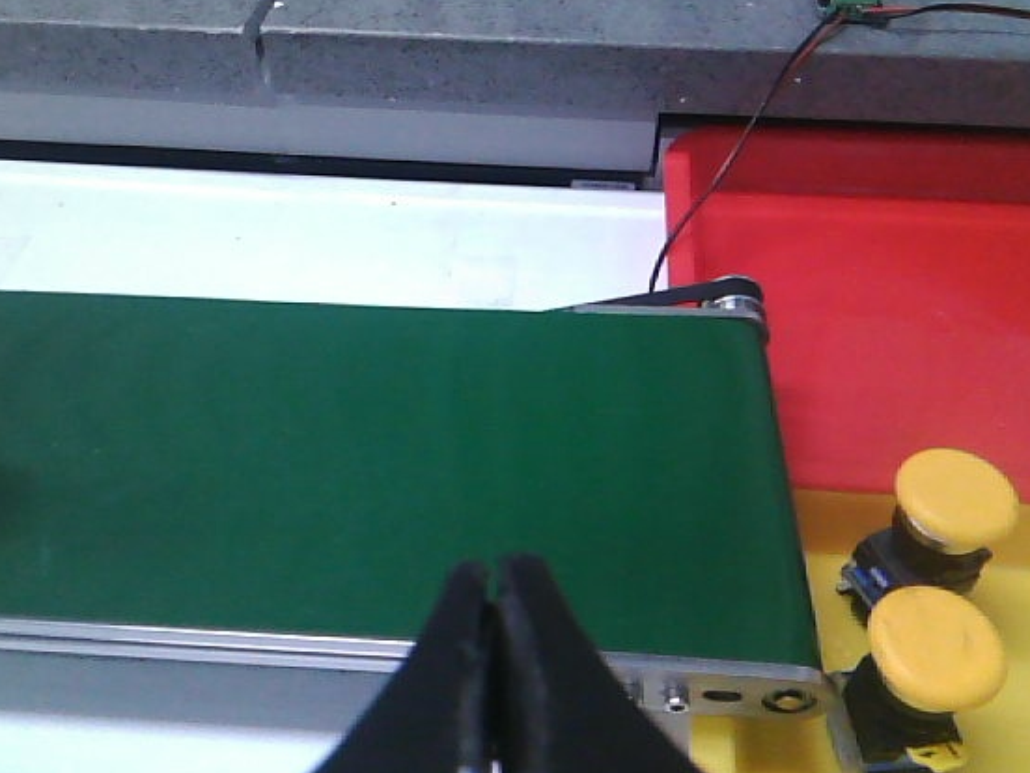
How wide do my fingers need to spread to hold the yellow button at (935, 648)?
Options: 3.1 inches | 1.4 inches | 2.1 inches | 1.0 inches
1.4 inches
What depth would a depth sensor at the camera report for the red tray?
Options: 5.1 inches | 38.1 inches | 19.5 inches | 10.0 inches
19.5 inches
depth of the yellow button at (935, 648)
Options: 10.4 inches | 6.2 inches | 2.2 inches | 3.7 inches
10.4 inches
